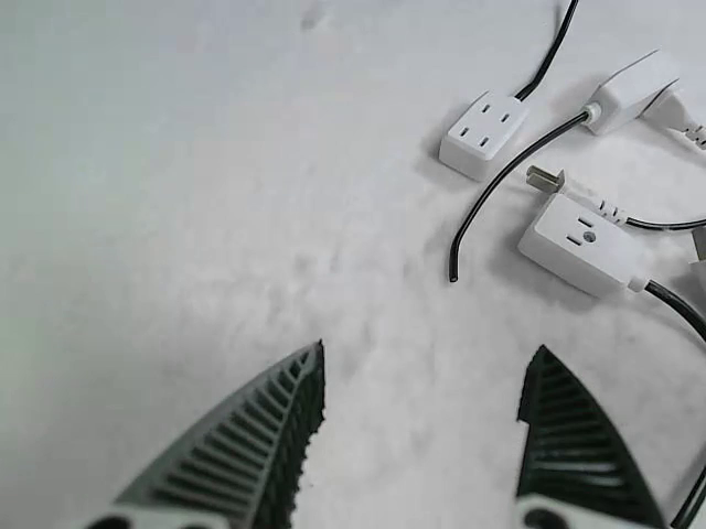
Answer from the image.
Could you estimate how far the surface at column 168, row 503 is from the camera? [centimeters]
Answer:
The surface at column 168, row 503 sits about 7.8 centimeters away.
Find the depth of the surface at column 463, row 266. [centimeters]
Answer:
The camera is 24.3 centimeters from the surface at column 463, row 266.
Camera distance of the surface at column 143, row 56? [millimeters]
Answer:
Around 324 millimeters.
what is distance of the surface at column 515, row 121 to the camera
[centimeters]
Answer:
26.4 centimeters or so.
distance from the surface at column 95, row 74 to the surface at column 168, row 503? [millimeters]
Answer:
About 317 millimeters apart.
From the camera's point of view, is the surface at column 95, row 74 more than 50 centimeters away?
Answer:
no
